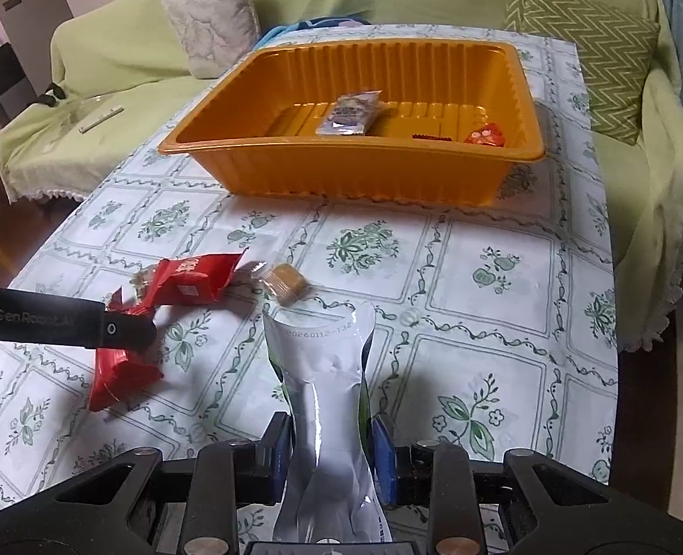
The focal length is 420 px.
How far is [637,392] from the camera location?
891 mm

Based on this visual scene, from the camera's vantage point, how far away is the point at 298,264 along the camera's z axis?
282 mm

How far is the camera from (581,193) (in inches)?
12.22

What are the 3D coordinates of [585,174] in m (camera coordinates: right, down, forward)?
(0.215, -0.096, 0.330)

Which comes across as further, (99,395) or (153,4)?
(153,4)

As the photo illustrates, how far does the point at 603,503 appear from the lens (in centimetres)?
5.8

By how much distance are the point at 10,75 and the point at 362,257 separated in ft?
12.26

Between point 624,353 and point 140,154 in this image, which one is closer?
point 140,154

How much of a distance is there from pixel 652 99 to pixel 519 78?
33.78 inches

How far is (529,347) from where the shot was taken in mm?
219

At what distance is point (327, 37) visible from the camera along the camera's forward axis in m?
0.61

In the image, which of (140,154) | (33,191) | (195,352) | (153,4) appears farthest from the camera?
(33,191)

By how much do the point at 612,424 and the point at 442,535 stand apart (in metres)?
0.20

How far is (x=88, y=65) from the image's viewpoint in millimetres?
1780

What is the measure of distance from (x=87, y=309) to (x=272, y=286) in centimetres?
12.0

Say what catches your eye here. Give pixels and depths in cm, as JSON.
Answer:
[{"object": "orange tray", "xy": [362, 172], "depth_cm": 29.2}, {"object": "red candy", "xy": [485, 135], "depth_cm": 30.8}, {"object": "green floral cloth", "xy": [477, 281], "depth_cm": 25.4}, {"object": "pale packet", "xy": [350, 114], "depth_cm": 36.6}]

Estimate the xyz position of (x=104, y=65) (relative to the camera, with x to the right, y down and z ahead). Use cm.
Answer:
(-117.5, -111.1, 174.4)

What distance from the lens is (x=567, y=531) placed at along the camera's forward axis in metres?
0.05
